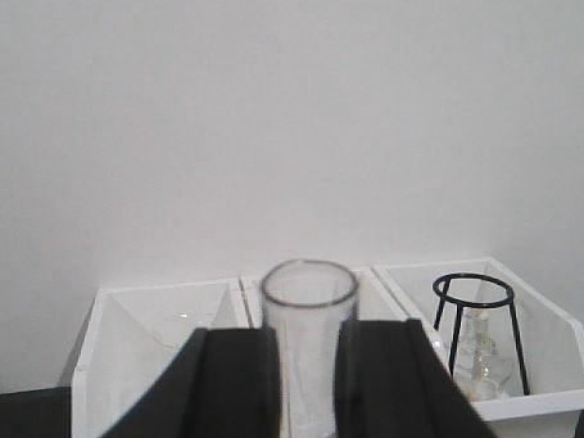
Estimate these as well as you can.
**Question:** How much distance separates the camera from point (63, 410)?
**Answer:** 69 centimeters

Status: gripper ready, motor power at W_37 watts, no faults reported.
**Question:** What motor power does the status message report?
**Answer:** W_37 watts

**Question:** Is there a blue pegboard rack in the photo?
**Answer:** No, there is no blue pegboard rack in view.

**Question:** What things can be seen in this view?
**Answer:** Dark gripper fingers, a blurry pale cylindrical object, white open bins, a black wire frame, a clear object and a plain pale wall

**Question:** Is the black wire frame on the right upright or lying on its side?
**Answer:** Upright

